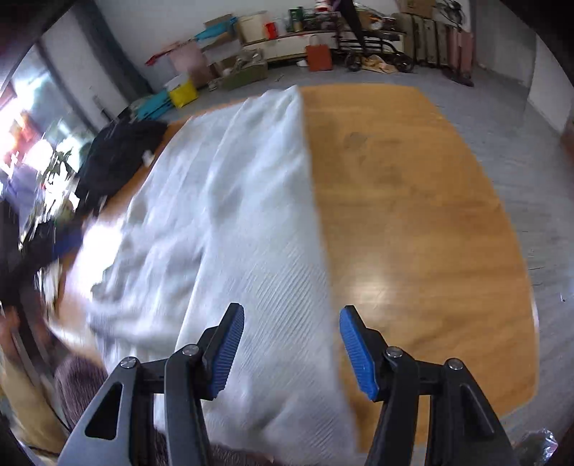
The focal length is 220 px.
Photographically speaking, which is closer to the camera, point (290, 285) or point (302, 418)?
point (302, 418)

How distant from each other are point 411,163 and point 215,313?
312 mm

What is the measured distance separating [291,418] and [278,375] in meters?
0.042

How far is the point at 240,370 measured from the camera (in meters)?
0.174

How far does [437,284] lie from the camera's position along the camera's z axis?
7.21 inches

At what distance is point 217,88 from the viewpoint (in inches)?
74.94

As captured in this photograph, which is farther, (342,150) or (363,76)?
(363,76)

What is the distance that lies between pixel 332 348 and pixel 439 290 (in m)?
0.122

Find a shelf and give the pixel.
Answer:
(287, 32)

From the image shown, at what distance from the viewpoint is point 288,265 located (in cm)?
20.8

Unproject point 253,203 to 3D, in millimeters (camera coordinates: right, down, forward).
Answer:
(-41, -55, 249)

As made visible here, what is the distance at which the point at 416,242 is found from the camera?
208 millimetres

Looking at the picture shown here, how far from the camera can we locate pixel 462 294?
169mm

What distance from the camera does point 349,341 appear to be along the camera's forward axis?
0.097 metres

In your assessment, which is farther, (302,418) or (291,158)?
(291,158)

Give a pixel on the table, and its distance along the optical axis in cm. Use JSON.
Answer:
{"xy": [412, 200], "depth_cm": 23.2}

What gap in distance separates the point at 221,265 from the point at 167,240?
0.106 metres

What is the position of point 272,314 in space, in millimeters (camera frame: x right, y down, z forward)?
(-14, 57, 189)

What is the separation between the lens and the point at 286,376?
16.3 centimetres
